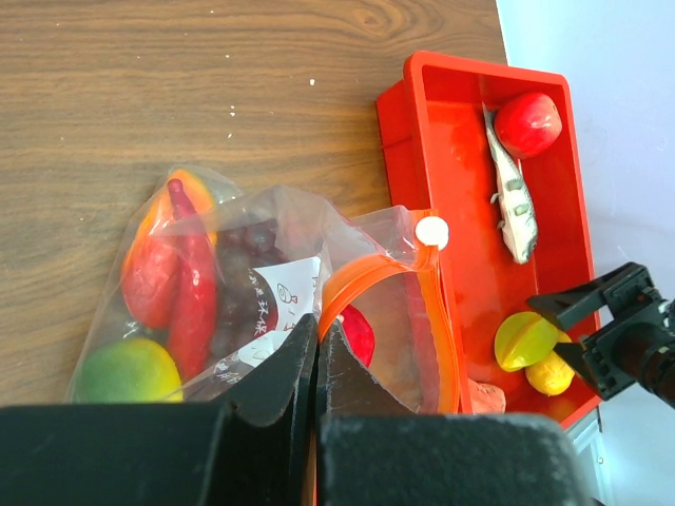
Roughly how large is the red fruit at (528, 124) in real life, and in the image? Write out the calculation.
Real size ~ 7.5 cm
Endpoints: (515, 98), (541, 151)
Apparent size = sqrt((541 - 515)**2 + (151 - 98)**2) = 59 px
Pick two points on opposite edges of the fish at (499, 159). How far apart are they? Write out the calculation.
Real size ~ 21.4 cm
Endpoints: (483, 103), (528, 260)
Apparent size = sqrt((528 - 483)**2 + (260 - 103)**2) = 163 px
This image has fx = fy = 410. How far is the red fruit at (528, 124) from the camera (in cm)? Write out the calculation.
Depth = focal length * real size / apparent size = 410 * 7.5 / 59 = 52.1 cm
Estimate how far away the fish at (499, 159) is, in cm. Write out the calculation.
Depth = focal length * real size / apparent size = 410 * 21.4 / 163 = 53.8 cm
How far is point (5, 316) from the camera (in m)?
0.266
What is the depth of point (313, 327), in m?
0.128
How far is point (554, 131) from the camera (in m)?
0.513
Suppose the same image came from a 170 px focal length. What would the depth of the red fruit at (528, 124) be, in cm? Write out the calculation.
Depth = focal length * real size / apparent size = 170 * 7.5 / 59 = 21.6 cm
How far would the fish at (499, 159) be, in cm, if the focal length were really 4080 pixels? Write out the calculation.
Depth = focal length * real size / apparent size = 4080 * 21.4 / 163 = 535.7 cm
